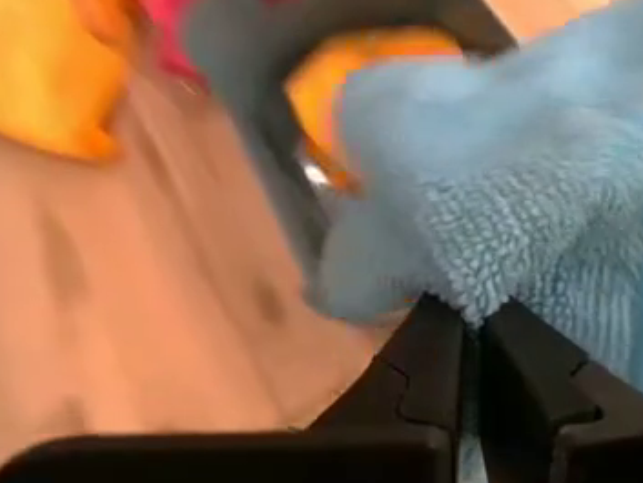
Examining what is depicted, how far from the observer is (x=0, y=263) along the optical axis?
21.35 inches

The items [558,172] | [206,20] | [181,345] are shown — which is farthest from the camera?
[181,345]

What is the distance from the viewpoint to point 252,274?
476mm

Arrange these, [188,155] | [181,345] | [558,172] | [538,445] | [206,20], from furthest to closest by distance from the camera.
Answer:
[188,155]
[181,345]
[206,20]
[558,172]
[538,445]

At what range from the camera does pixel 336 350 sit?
437 millimetres

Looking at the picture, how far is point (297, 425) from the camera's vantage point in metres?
0.43

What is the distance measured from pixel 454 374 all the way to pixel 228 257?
0.42m

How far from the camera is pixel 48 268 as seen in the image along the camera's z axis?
528 millimetres

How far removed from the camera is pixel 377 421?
6.1 cm

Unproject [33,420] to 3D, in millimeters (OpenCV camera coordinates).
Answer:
(-211, 132, 486)

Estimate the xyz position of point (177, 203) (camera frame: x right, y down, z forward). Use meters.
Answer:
(-0.117, -0.033, 0.516)

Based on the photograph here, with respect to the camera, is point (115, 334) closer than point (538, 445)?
No

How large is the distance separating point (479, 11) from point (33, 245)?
1.347 ft

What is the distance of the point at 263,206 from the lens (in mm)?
493

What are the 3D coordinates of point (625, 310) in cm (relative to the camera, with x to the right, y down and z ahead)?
(5.6, 1.3, 10.3)

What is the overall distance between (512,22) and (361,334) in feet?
0.97

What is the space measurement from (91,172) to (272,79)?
0.18 m

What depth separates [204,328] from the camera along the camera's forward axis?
1.550 feet

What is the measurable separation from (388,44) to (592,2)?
186 millimetres

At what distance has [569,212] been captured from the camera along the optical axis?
0.323 feet

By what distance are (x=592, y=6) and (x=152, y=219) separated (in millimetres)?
416

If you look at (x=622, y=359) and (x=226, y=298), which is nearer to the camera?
(x=622, y=359)
